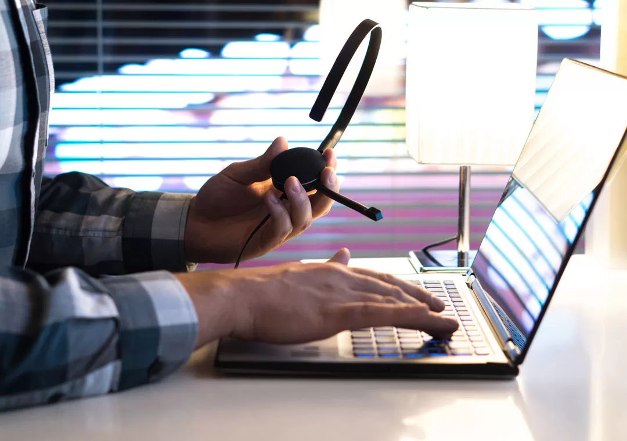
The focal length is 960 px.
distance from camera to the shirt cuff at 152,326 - 29.9 inches
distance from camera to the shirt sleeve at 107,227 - 42.6 inches
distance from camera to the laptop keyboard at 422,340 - 32.4 inches
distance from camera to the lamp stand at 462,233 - 49.0 inches
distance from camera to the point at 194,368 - 31.5 inches
